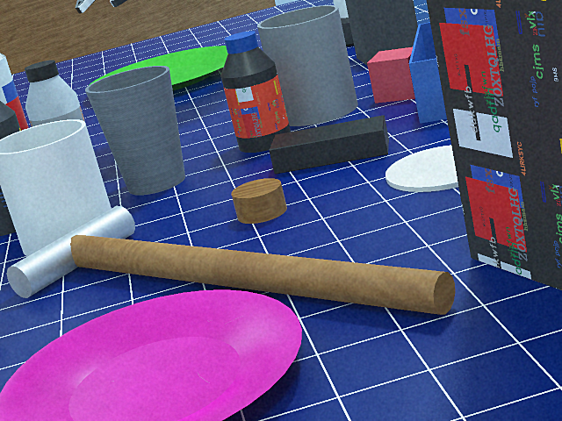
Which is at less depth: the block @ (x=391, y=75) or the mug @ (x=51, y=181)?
Comparing the block @ (x=391, y=75) with the mug @ (x=51, y=181), the nearer to the camera is the mug.
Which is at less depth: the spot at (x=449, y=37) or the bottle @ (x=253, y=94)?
Comparing the spot at (x=449, y=37) with the bottle @ (x=253, y=94), the nearer to the camera is the spot at (x=449, y=37).
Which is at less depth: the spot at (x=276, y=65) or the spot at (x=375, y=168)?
Comparing the spot at (x=276, y=65) with the spot at (x=375, y=168), the nearer to the camera is the spot at (x=375, y=168).
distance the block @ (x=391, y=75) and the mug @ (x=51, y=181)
The actual distance between the block @ (x=391, y=75) and the mug @ (x=51, y=181) is close to 15 inches.
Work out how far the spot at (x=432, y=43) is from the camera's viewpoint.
The range from the camera to the spot at (x=432, y=43) is 42 inches.
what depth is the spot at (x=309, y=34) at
The spot at (x=309, y=34) lies at roughly 39 inches from the camera.
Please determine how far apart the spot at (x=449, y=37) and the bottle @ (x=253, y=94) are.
The segment joining the spot at (x=449, y=37) and the bottle @ (x=253, y=94) has a length of 15 inches.
